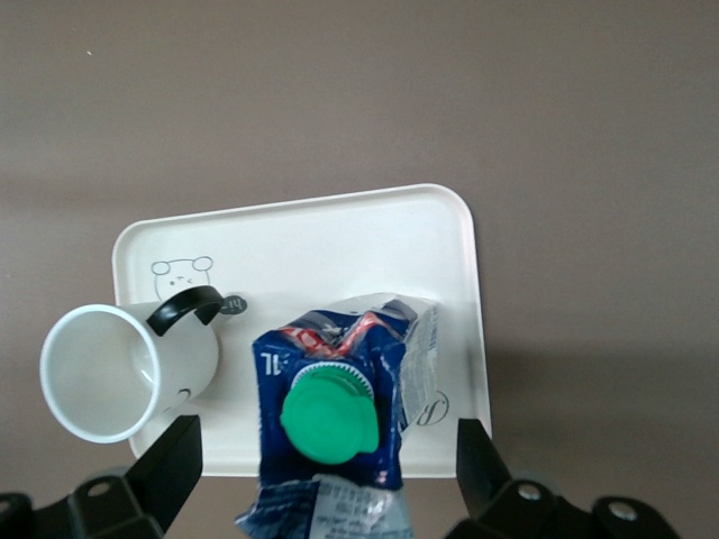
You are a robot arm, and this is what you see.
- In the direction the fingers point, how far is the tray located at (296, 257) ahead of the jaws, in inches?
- roughly 7.7 inches
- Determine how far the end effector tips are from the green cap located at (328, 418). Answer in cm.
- roughly 2.1 centimetres
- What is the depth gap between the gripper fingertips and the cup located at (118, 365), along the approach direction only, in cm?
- roughly 18.6 centimetres
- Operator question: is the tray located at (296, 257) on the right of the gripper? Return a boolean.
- false
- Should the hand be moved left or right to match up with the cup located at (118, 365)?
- left
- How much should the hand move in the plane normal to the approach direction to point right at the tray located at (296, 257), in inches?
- left 1.6 inches; up 1.9 inches
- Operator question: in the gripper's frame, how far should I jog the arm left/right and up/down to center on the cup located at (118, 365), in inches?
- left 7.3 inches; down 1.5 inches
